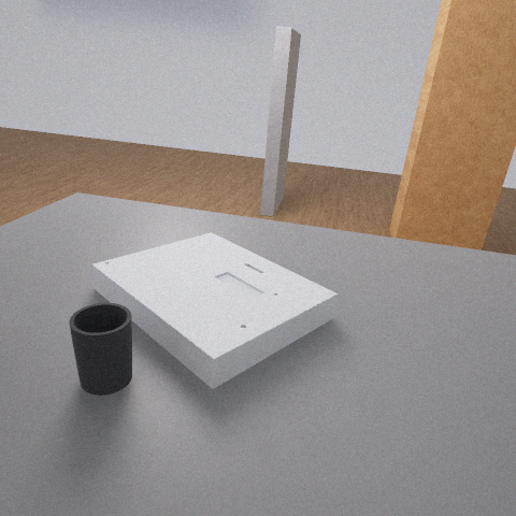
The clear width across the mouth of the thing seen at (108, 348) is 3.8 centimeters.
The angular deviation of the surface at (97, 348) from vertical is 2°.
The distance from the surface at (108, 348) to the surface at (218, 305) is 11.9 centimeters.
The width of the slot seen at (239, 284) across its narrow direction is 1.9 centimeters.
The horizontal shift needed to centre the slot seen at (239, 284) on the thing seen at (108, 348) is 15.6 centimeters.
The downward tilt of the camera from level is 25°.
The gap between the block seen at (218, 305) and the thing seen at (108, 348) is 3.6 centimeters.
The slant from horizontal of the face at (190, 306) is 0°.
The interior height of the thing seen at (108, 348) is 5.0 centimeters.
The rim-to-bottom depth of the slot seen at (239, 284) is 0.3 centimeters.
